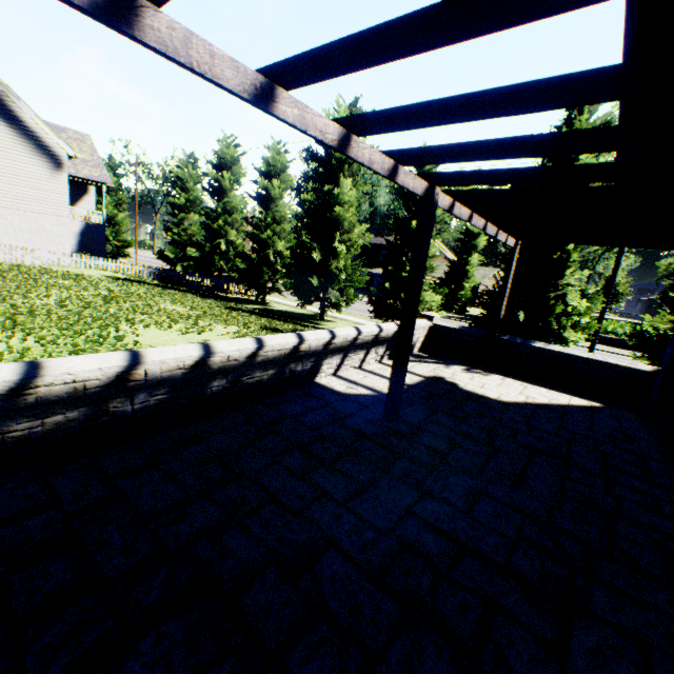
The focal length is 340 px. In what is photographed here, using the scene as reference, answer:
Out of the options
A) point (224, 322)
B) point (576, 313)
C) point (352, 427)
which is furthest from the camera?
point (576, 313)

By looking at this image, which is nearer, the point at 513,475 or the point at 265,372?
the point at 513,475

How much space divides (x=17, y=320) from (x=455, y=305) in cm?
3410

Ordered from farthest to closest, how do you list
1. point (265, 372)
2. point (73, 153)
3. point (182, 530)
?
point (73, 153) > point (265, 372) > point (182, 530)

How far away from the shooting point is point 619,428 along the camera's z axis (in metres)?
5.51

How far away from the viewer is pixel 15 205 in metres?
17.3

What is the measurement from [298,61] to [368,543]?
10.8 feet

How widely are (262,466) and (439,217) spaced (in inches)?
593

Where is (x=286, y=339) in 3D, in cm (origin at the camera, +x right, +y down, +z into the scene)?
(-75, 4, 509)

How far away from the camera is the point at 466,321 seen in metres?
28.8

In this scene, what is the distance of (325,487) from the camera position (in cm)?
310

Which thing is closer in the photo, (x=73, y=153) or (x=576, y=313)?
(x=576, y=313)

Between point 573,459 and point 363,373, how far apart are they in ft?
11.4

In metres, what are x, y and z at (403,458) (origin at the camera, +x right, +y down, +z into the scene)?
(0.74, 1.35, 3.75)

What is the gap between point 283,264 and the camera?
1945cm

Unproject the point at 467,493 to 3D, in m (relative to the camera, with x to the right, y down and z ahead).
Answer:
(1.27, 1.53, 3.29)

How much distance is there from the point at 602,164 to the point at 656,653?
362 cm

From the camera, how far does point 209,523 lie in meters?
2.52

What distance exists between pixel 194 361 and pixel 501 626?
359cm

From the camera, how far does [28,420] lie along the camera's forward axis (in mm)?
2871

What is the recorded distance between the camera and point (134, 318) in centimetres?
930

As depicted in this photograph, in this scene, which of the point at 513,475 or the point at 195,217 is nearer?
the point at 513,475

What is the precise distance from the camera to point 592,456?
4398mm
